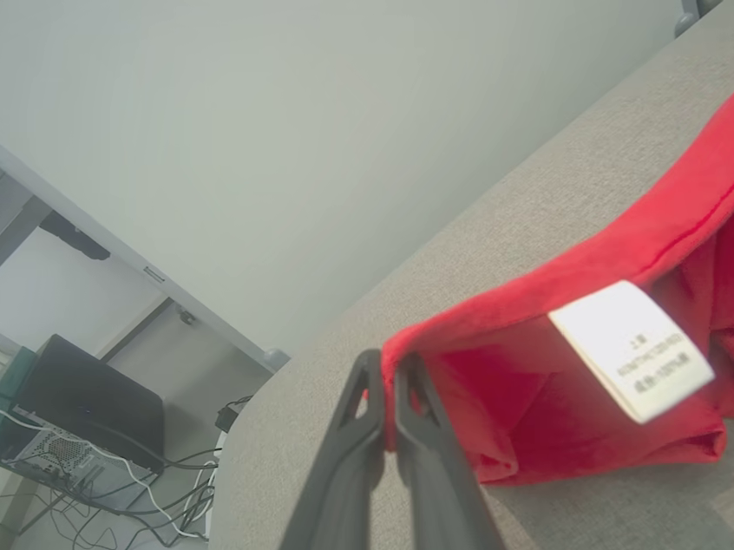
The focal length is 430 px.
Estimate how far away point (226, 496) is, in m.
0.409
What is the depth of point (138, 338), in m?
2.240
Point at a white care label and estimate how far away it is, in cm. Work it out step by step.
Position in the image: (649, 365)
Edges: (591, 294), (678, 402)
Size in the image = sqrt((678 - 591)^2 + (402 - 294)^2) = 139 px
True size: about 2.9 cm
Distance from the camera = focal length * true size / size in the image = 430 * 2.9 / 139 = 9.0 cm
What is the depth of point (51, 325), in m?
2.026
